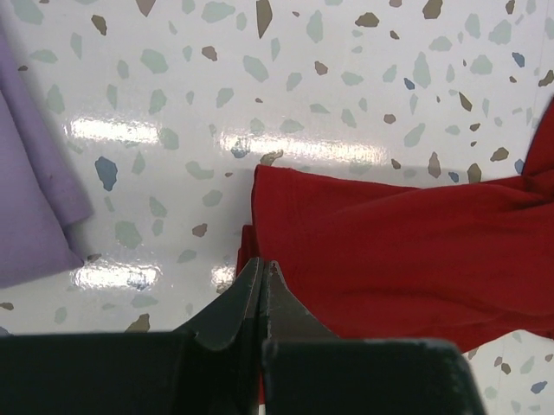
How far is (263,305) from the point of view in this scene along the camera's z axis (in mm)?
93

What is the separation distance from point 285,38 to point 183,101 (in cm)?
8.4

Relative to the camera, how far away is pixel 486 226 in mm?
259

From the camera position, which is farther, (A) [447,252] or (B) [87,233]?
(A) [447,252]

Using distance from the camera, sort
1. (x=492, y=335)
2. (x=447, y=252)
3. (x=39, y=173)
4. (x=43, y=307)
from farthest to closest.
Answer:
(x=492, y=335) → (x=447, y=252) → (x=43, y=307) → (x=39, y=173)

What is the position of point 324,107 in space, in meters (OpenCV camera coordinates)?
(0.030, -0.075, 0.246)

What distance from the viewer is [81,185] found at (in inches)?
8.37

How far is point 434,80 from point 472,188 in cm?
9.0

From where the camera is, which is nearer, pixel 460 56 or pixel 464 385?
pixel 464 385

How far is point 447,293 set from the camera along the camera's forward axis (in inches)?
10.06

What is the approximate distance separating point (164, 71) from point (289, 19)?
94mm

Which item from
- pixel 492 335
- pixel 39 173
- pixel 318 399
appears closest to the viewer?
pixel 318 399

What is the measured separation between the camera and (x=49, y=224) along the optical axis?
191 mm

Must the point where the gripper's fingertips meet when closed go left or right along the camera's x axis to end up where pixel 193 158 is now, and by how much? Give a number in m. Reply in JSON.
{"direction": "left", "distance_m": 0.052}

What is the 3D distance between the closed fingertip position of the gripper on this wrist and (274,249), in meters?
0.076

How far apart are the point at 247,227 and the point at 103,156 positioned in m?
0.104

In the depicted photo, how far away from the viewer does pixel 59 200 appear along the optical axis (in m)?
0.198

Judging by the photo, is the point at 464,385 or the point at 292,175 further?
the point at 292,175

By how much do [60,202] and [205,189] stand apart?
0.284ft

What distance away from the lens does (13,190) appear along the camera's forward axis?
0.600 ft

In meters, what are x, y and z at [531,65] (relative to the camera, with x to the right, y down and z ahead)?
(0.214, -0.125, 0.287)

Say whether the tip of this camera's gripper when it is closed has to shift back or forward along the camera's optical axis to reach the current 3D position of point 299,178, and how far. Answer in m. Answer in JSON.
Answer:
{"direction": "forward", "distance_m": 0.089}

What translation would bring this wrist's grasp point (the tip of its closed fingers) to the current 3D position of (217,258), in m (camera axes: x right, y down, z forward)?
(-0.038, 0.009, 0.090)

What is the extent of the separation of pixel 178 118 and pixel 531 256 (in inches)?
11.21

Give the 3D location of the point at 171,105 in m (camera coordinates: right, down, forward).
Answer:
(-0.073, -0.069, 0.221)

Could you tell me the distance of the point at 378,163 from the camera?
26.1 centimetres

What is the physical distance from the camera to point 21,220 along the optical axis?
18.6 centimetres
